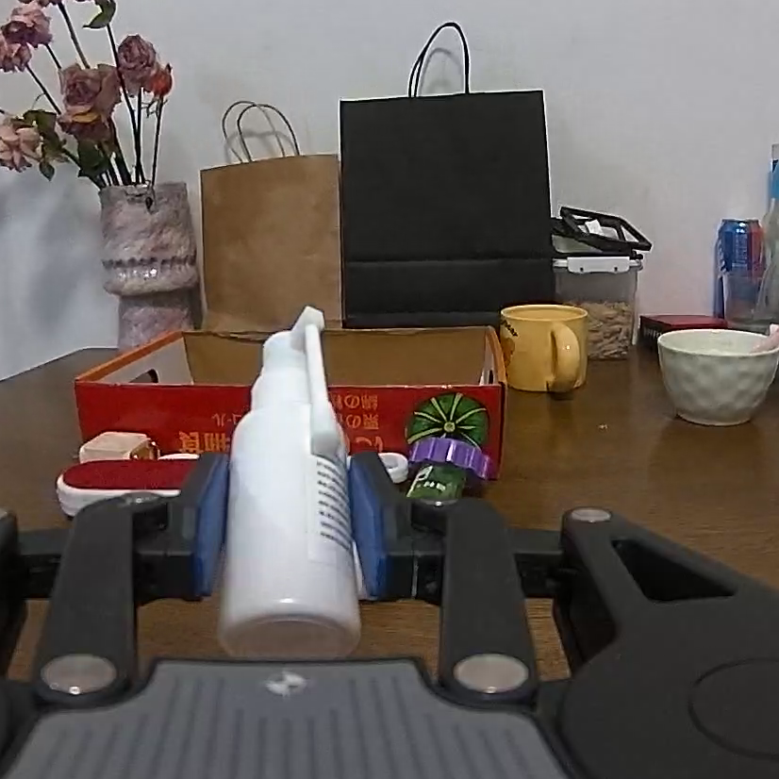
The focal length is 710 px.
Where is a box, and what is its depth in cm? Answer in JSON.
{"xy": [179, 389], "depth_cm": 51.2}
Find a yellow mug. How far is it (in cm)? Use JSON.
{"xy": [540, 335], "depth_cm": 67.2}
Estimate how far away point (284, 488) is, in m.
0.125
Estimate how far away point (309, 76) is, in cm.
93.9
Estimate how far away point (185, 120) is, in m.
0.997
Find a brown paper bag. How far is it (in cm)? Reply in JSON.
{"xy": [268, 211], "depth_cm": 92.5}
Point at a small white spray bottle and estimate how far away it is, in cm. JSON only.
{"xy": [289, 603], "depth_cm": 10.2}
